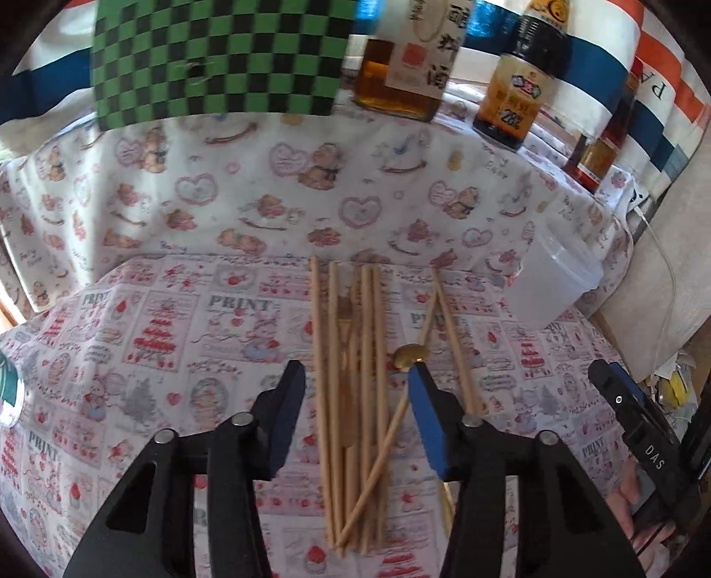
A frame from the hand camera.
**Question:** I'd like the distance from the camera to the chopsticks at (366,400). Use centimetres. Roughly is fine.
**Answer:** 18

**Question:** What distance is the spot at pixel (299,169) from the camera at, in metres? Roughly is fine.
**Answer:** 0.18

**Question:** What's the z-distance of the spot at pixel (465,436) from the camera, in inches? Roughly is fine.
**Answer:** 3

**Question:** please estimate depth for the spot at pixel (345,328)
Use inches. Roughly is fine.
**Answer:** 8

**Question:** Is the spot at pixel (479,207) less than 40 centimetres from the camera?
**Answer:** Yes

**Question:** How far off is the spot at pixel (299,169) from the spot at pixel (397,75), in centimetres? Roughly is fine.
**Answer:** 10

